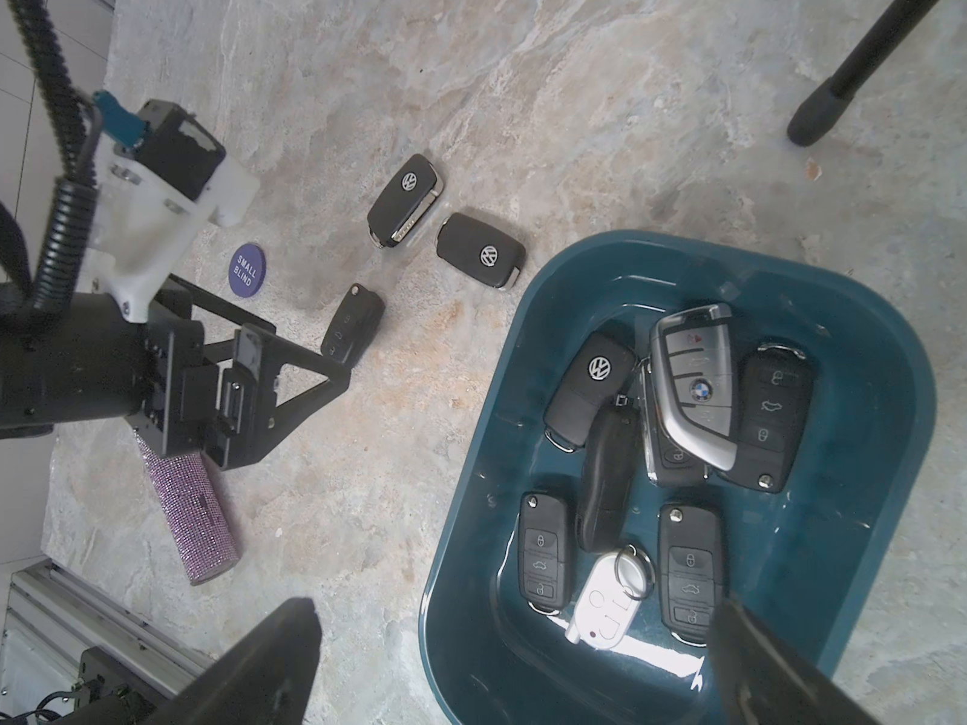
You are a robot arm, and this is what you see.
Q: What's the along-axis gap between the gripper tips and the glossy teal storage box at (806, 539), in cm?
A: It's 7.9cm.
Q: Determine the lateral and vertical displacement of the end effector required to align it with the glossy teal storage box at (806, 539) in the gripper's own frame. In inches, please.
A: Shift 5.5in right and 2.3in down.
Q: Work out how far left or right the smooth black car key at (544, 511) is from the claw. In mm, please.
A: It's 20mm right.
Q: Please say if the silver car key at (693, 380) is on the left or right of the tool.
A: Should be right.
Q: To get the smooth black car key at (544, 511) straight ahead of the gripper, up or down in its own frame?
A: It's down in the gripper's frame.
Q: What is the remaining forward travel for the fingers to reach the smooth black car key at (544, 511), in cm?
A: About 12.5cm, forward only.
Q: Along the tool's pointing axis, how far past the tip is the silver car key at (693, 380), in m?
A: Approx. 0.121m.
